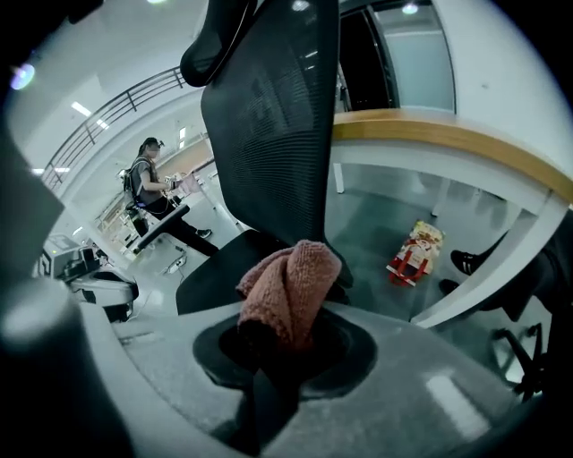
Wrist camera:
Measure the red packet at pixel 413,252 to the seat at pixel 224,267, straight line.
about 886 millimetres
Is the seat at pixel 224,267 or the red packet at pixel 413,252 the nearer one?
the seat
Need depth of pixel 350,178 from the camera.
about 1476 millimetres
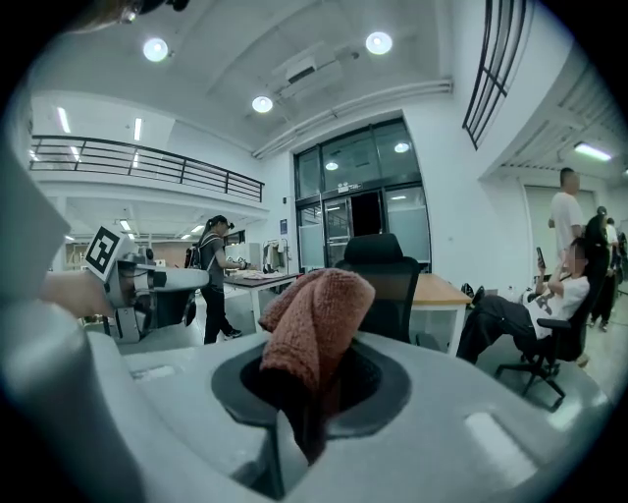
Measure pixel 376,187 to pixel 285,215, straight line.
about 2566 millimetres
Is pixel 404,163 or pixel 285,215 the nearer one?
pixel 404,163
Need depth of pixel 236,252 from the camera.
about 4771 millimetres
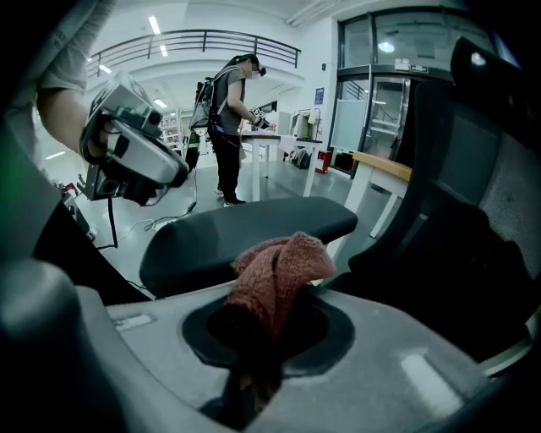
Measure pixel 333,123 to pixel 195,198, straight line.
about 3428 millimetres
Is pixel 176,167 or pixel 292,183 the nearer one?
pixel 176,167
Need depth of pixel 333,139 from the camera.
about 2731 millimetres
